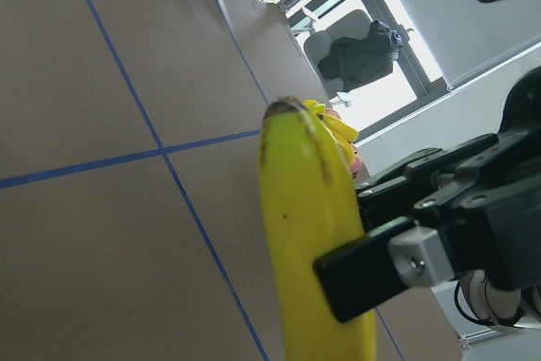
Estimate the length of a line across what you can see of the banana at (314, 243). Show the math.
True size ≈ 3.1 cm
Opposite edges: (269, 250), (356, 238)
Apparent size = sqrt((356 - 269)^2 + (250 - 238)^2) = 88 px
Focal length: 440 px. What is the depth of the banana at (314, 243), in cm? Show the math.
Distance = focal length * true size / apparent size = 440 * 3.1 / 88 = 15.5 cm
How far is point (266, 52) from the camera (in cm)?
116.9
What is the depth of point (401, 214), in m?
0.19
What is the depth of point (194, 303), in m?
0.59
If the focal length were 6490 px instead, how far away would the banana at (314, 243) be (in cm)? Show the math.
Distance = focal length * true size / apparent size = 6490 * 3.1 / 88 = 228.6 cm
